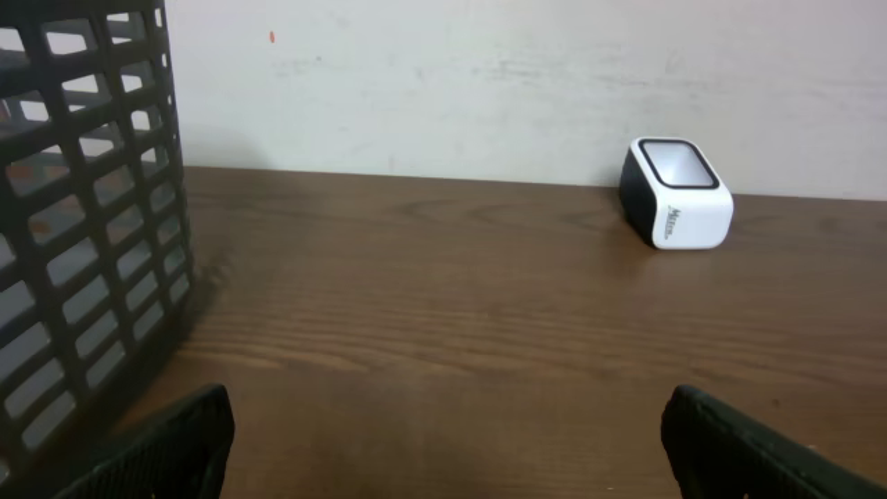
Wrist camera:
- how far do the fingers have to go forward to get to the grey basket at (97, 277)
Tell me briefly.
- Around 13.7 cm to go.
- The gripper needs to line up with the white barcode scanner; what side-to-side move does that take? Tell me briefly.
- About 23.2 cm right, I think.
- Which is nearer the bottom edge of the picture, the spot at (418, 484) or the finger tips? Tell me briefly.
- The spot at (418, 484) is closer to the bottom edge than the finger tips.
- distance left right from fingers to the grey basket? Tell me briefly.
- Should be 18.7 cm left.
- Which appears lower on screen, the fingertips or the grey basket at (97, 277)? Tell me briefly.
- In the picture, the fingertips appear lower than the grey basket at (97, 277).
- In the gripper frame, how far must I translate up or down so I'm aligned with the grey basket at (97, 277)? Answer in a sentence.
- It's 4.6 cm down in the gripper's frame.
